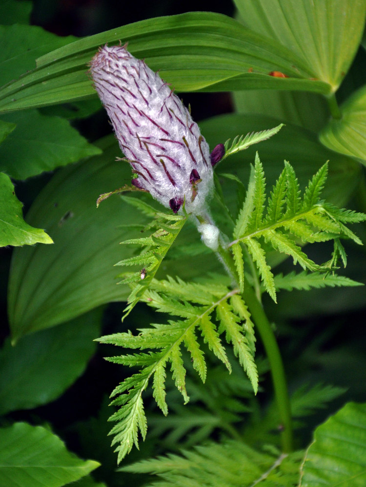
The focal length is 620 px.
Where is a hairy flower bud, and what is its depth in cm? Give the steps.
Position in the image: (152, 130)
Edges: (103, 47), (201, 209)
Size in pixels = √((201 − 103)² + (209 − 47)²) = 189 px
Real size ≈ 7.1 cm
Distance from the camera = focal length × real size / size in pixels = 620 × 7.1 / 189 = 23.3 cm
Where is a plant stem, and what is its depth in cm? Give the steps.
Position in the image: (265, 340)
Edges: (207, 214), (291, 449)
Size in pixels = √((291 − 207)² + (449 − 214)²) = 250 px
Real size ≈ 11.3 cm
Distance from the camera = focal length × real size / size in pixels = 620 × 11.3 / 250 = 28.0 cm
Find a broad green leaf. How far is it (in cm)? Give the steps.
Position in the image: (84, 246)
Edges: (11, 331), (130, 167)
Size in pixels = √((130 − 11)² + (331 − 167)²) = 203 px
Real size ≈ 10.3 cm
Distance from the camera = focal length × real size / size in pixels = 620 × 10.3 / 203 = 31.5 cm
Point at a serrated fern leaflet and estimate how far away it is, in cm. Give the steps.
Position in the image: (170, 344)
Edges: (111, 433), (233, 290)
Size in pixels = √((233 − 111)² + (433 − 290)²) = 188 px
Real size ≈ 7.5 cm
Distance from the camera = focal length × real size / size in pixels = 620 × 7.5 / 188 = 24.7 cm
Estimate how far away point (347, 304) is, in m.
0.401
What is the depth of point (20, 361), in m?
0.338
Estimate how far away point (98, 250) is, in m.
0.311
